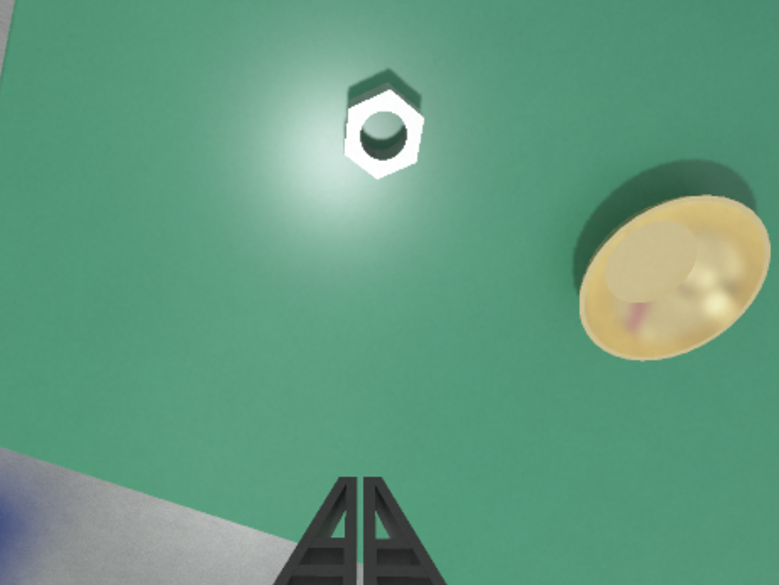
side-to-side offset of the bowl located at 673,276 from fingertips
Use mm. 200 mm right
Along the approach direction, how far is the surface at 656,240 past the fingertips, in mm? 276 mm
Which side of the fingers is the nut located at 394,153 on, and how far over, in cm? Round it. 2 cm right
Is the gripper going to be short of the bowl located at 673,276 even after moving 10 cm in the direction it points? yes
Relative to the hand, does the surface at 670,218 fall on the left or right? right
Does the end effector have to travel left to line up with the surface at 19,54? yes
